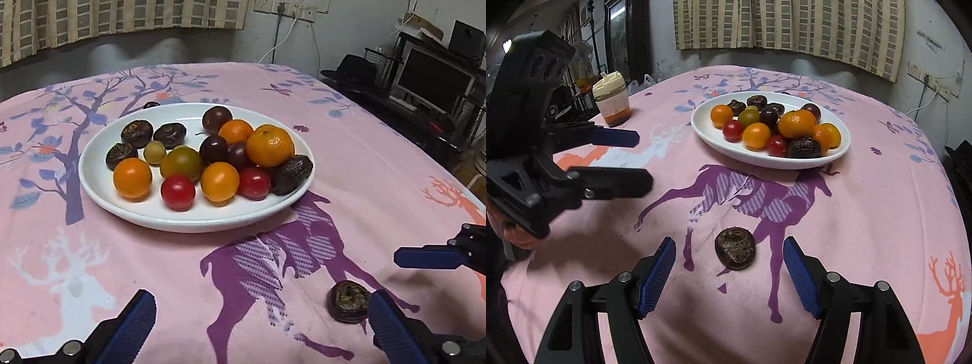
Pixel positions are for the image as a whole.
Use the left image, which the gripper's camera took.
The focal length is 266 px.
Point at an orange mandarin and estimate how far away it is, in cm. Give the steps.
Pixel: (271, 146)
Edges: (249, 158), (289, 134)
Apparent span = sqrt((289 - 249)**2 + (158 - 134)**2) = 47 px
True span ~ 4.4 cm
Depth = focal length * true span / apparent span = 266 * 4.4 / 47 = 24.9 cm
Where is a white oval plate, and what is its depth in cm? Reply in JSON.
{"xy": [127, 212], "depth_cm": 17.8}
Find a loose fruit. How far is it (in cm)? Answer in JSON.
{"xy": [348, 301], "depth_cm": 18.0}
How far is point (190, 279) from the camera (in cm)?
18.9
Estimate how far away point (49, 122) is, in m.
0.320
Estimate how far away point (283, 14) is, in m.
0.949
